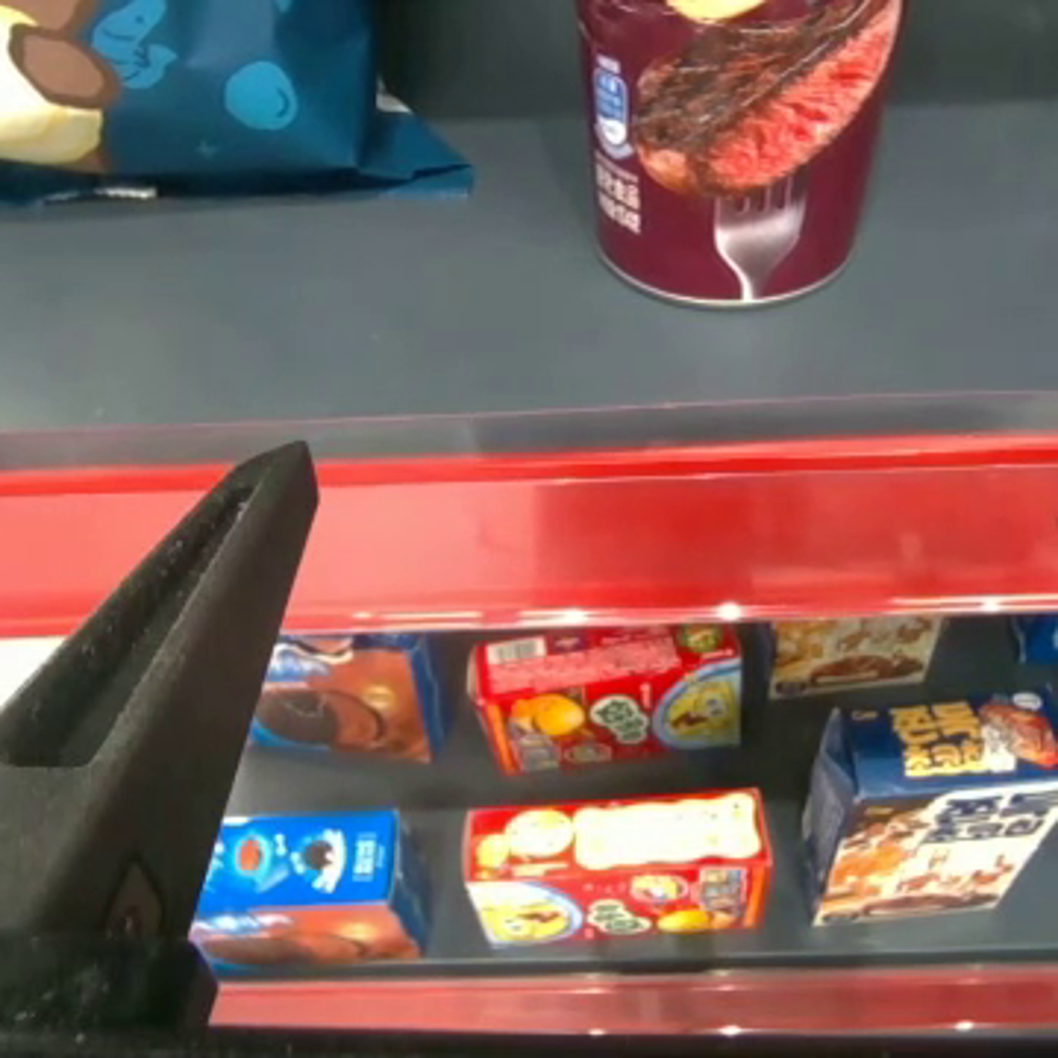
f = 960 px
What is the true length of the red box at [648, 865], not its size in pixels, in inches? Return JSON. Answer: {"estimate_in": 5.6}
